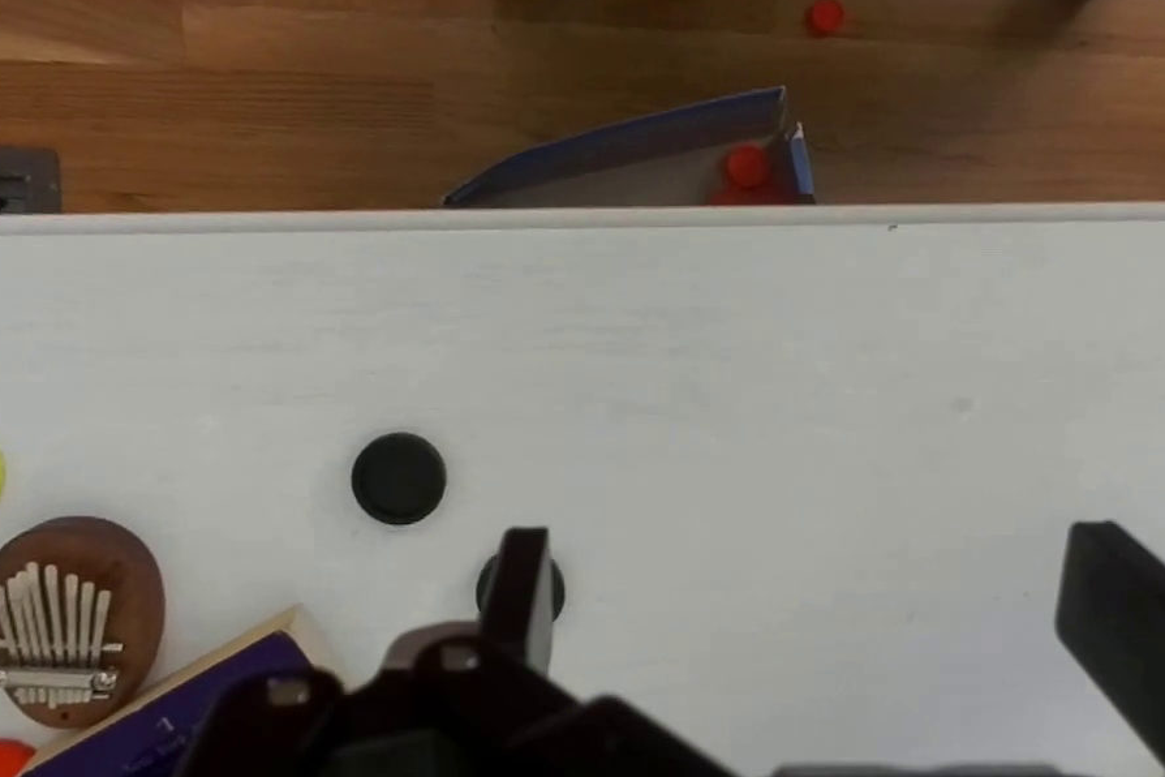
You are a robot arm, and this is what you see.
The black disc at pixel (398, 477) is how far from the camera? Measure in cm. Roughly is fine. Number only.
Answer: 33
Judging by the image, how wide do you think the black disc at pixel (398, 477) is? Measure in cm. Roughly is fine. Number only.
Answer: 3
